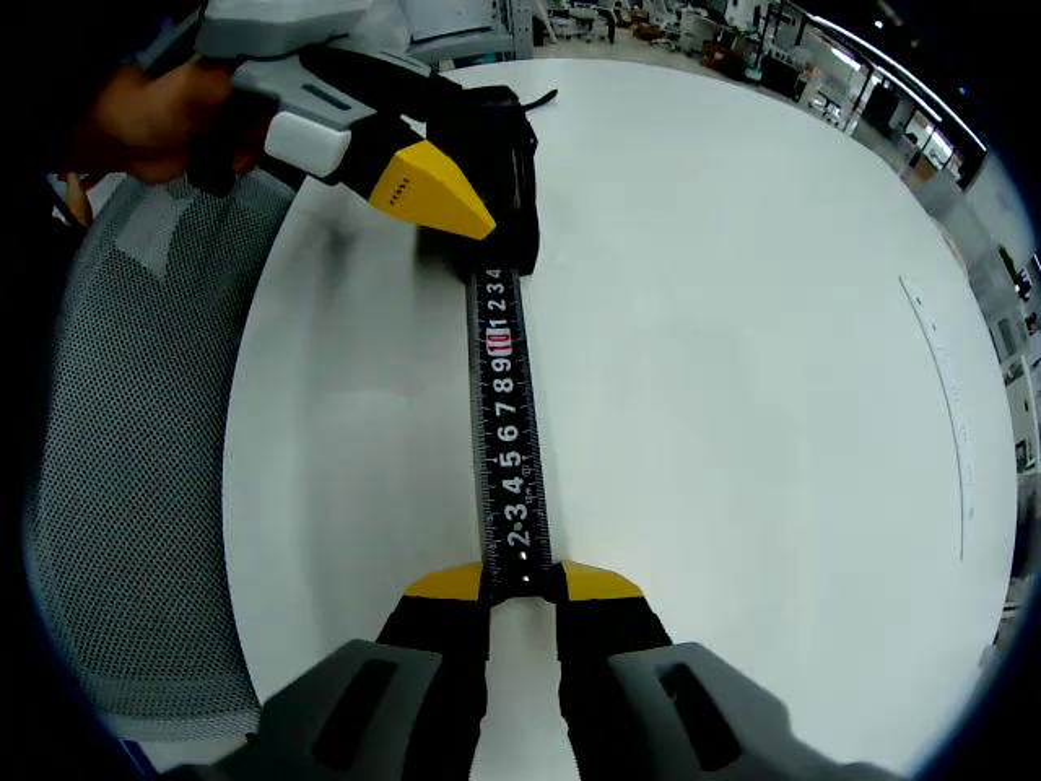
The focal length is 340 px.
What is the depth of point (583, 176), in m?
0.195
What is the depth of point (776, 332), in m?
0.153
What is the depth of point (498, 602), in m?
0.105
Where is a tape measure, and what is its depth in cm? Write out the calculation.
Position in the image: (508, 464)
Endpoints: (473, 437), (538, 433)
Apparent size = sqrt((538 - 473)^2 + (437 - 433)^2) = 65 px
True size: about 2.4 cm
Depth = focal length * true size / apparent size = 340 * 2.4 / 65 = 12.6 cm
